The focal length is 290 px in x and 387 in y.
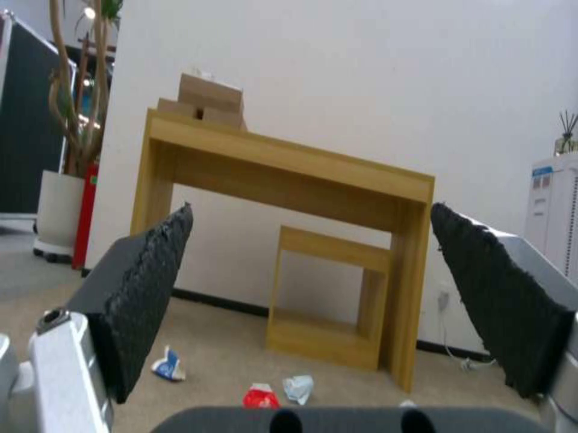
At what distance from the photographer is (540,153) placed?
2.051 metres

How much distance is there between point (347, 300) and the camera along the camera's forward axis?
1.948m

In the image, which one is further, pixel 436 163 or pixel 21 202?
pixel 21 202

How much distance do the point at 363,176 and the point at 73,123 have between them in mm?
2161

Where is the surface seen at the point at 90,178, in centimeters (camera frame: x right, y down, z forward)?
(-139.2, -18.5, 202.6)

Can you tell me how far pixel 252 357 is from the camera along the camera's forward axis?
132.2cm

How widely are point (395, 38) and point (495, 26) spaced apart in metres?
0.729

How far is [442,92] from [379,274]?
1147mm

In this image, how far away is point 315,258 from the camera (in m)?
1.957

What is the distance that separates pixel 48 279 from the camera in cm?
169.4

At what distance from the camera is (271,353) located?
1.402 m

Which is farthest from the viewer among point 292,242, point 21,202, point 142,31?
point 21,202

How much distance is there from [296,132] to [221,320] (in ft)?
3.351

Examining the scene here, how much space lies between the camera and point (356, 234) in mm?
2037

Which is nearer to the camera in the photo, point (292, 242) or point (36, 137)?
point (292, 242)

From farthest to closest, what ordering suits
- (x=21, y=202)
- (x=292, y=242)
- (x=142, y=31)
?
(x=21, y=202) → (x=142, y=31) → (x=292, y=242)

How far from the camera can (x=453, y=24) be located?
2.026 meters

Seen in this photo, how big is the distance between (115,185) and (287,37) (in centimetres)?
135.8

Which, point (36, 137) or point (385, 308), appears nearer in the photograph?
point (385, 308)

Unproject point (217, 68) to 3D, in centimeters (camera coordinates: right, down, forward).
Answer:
(-48.0, -73.1, 194.6)

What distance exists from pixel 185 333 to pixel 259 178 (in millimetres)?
711

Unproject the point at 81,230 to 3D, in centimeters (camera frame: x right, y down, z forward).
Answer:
(-142.3, 8.5, 197.9)

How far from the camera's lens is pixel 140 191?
129.5cm
